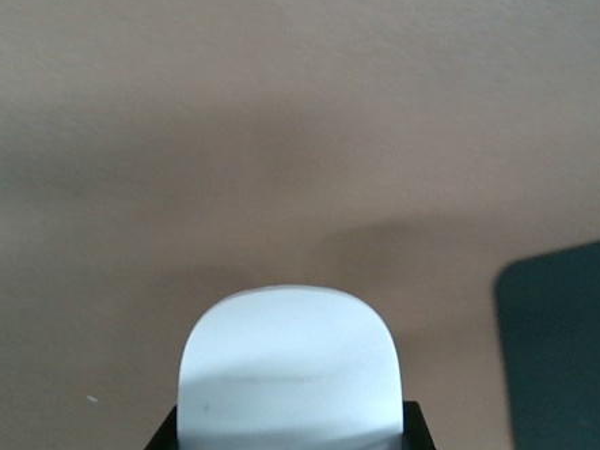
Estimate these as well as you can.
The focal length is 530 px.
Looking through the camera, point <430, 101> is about 0.179 m away.
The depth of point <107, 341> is 0.199 m.
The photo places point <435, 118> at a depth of 0.180 m.
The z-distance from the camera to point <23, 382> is 0.202 m.
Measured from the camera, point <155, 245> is 0.190 m away.
